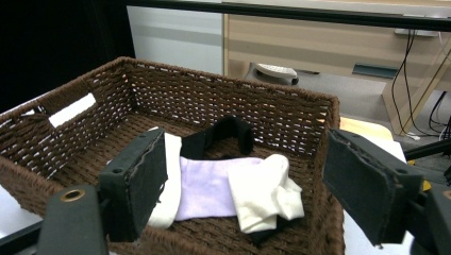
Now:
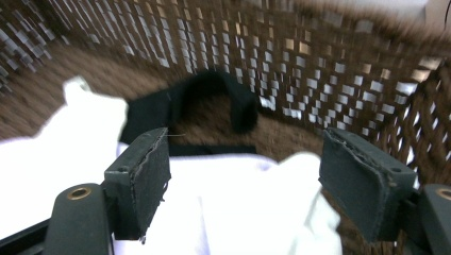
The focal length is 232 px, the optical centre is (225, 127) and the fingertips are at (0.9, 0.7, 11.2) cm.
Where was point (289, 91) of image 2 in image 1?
[269, 132]
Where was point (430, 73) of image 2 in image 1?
[326, 112]
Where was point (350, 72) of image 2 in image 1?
[295, 117]
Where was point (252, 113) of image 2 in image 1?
[250, 140]
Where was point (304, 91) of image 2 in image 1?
[277, 130]
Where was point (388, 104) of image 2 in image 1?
[317, 131]
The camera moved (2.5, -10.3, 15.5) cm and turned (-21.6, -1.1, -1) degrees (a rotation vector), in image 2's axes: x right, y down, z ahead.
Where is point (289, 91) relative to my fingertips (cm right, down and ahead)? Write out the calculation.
Match in image 1: (269, 132)
Lens distortion: small
Corrected for the turn = (269, 132) rotated by (21.6, 1.1, 1) degrees = (277, 42)
Shift in y = 42 - 91 = -49 px
Pixels from centre = 42 - 127 = -85 px
Depth = (focal length * move down - pixels from centre * move ahead) / shift = (232 * (-10.3) - (-85) * 15.5) / (-49) = (-2389.6 - (-1317.5)) / (-49) = -1072.1 / (-49) = 21.9 cm
Right of the camera = (x - centre x) * depth / focal length = (289 - 225) * 21.9 / 232 = 6.0 cm
Down from the camera = (y - centre y) * depth / focal length = (91 - 127) * 21.9 / 232 = -3.4 cm
Offset = (right, down, depth) - fingertips = (6.0, -3.4, 21.9) - (0.9, 0.7, 11.2) = (5.1, -4.1, 10.7) cm
Would closing now pinch that exact spot? no
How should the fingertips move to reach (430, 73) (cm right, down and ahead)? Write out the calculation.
Match in image 1: (326, 112)
Lens distortion: small
Corrected for the turn = (326, 112) rotated by (21.6, 1.1, 1) degrees = (343, 19)
Shift in x = 343 - 430 = -87 px
Pixels from centre = 343 - 225 = 118 px
Depth = (focal length * move right - pixels from centre * move ahead) / shift = (232 * 2.5 - 118 * 15.5) / (-87) = (580 - 1829) / (-87) = -1249 / (-87) = 14.4 cm
Right of the camera: about 12.9 cm
Down from the camera: about -3.4 cm
Offset = (right, down, depth) - fingertips = (12.9, -3.4, 14.4) - (0.9, 0.7, 11.2) = (12.0, -4.1, 3.2) cm
Would closing now pinch that exact spot? no
